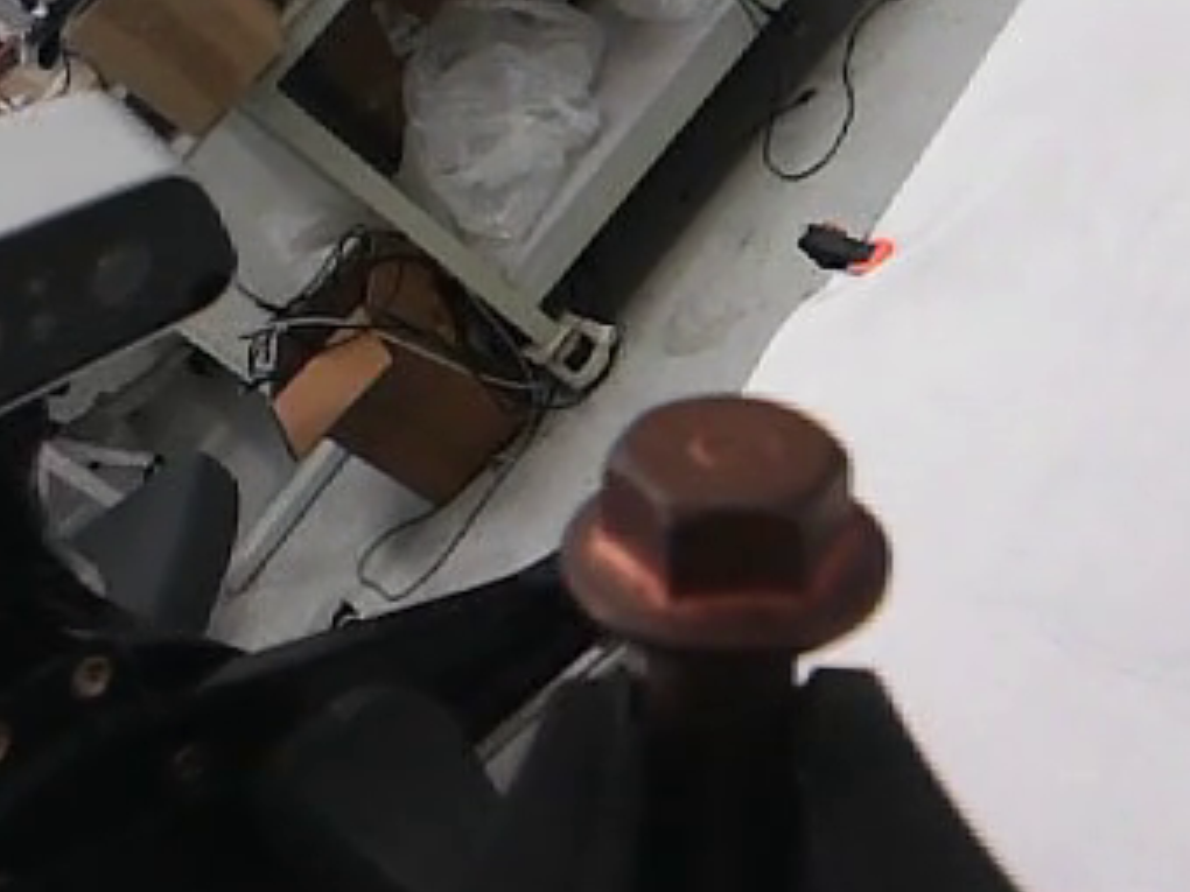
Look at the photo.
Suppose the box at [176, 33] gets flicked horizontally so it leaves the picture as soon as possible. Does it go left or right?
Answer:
left
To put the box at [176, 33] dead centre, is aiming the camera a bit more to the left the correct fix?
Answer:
yes
